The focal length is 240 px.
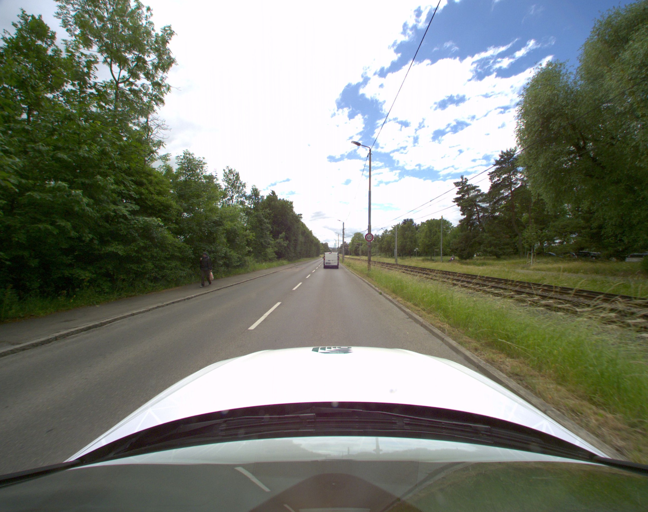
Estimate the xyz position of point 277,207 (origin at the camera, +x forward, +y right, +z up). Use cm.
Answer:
(4381, -919, 837)

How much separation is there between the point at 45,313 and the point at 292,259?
43.2 m

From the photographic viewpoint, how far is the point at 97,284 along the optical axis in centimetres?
793

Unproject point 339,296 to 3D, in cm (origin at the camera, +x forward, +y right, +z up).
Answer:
(905, 41, -155)

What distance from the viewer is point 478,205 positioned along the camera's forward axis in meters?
39.1

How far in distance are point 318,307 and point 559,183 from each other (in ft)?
68.8

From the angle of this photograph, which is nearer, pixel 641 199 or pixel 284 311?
pixel 284 311

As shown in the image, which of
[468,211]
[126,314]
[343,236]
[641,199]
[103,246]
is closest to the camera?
[126,314]

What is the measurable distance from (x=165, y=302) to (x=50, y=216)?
3.65 meters

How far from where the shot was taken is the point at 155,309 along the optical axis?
733cm

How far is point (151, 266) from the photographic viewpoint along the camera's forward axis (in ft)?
30.4

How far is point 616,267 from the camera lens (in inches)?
698

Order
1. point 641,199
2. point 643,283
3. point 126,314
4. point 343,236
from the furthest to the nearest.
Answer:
point 343,236 > point 641,199 > point 643,283 > point 126,314

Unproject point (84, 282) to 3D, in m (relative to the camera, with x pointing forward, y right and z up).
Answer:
(7.85, -7.89, -0.90)

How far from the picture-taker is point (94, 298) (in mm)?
7571

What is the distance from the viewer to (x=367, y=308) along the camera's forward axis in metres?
7.05

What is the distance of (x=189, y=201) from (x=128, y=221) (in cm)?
441

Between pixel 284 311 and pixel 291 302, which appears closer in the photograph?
pixel 284 311

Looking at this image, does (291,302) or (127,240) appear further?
(127,240)

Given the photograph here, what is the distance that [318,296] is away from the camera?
9.14m

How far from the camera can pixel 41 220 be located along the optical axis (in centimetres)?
597

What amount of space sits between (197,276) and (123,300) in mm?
5277

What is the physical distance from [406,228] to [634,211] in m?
53.2
